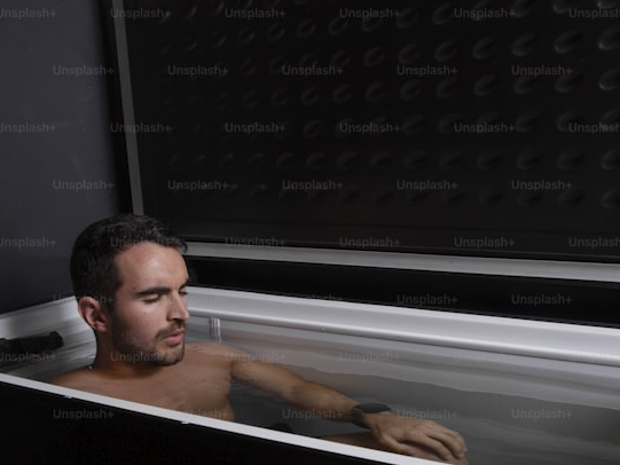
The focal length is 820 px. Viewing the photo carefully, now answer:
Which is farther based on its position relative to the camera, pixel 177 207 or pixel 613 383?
pixel 177 207

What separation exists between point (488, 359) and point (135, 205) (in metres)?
1.02

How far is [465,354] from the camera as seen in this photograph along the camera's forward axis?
167cm

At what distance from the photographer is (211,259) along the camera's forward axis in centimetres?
209

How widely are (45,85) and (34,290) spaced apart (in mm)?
518

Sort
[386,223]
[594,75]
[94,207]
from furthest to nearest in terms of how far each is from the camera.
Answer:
[94,207] > [386,223] > [594,75]

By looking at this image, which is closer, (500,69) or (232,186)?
(500,69)

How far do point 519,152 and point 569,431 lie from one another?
0.52m

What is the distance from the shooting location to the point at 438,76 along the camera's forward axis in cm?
166

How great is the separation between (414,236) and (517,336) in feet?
0.98

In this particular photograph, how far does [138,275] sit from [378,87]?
63 cm

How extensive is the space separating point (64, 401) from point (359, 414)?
618mm

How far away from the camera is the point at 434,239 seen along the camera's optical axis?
1744 millimetres

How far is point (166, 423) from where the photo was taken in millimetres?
1065

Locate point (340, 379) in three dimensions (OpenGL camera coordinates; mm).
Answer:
(64, -313, -1766)

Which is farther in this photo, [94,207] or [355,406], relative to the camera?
[94,207]

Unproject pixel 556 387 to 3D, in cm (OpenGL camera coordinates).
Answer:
(46, -29, -157)

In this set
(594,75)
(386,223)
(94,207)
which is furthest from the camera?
(94,207)

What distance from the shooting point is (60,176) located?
2.08m

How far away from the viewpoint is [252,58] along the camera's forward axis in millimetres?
1868

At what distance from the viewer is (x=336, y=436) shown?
1.56 m

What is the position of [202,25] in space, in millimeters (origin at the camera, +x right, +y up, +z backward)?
(-256, 491, -1914)

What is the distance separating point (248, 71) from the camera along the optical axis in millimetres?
1881
